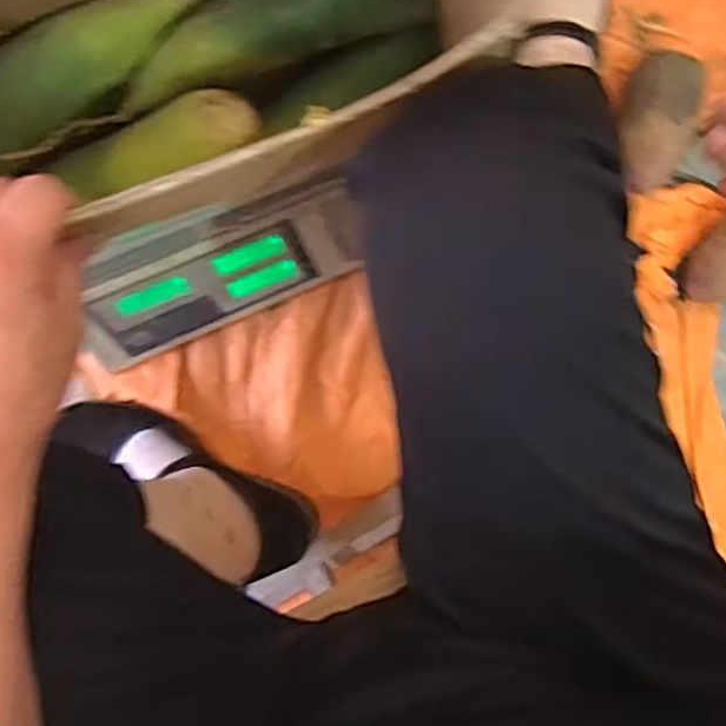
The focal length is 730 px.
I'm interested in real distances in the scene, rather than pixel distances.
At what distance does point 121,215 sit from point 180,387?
0.384 meters

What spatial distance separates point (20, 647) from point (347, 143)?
242 mm

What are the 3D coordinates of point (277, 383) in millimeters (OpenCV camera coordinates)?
(-75, 16, 693)

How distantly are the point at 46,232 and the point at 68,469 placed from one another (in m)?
0.216

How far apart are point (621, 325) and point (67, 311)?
0.761ft

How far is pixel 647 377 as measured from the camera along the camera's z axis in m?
0.303

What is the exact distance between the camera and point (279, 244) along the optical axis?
24.42 inches

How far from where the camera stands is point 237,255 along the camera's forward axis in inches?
24.50

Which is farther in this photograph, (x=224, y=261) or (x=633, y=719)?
(x=224, y=261)

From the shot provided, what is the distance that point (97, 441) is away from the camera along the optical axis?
0.683 metres

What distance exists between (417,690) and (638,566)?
117mm

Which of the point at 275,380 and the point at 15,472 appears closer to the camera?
the point at 15,472

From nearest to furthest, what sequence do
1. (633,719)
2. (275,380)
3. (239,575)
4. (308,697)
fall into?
(633,719)
(308,697)
(239,575)
(275,380)

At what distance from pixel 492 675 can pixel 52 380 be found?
0.227m

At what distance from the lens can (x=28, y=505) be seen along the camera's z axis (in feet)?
1.052

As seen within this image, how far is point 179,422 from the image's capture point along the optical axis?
0.688m

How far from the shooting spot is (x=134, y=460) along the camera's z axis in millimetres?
639

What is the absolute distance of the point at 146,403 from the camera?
2.253ft

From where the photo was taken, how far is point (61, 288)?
0.322 meters

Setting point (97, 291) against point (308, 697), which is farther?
point (97, 291)

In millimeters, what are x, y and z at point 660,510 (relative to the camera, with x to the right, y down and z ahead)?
(129, 64, 305)

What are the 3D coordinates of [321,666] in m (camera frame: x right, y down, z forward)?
(-0.017, 0.144, 0.374)

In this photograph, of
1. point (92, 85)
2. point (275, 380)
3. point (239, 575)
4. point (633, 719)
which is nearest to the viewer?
point (633, 719)
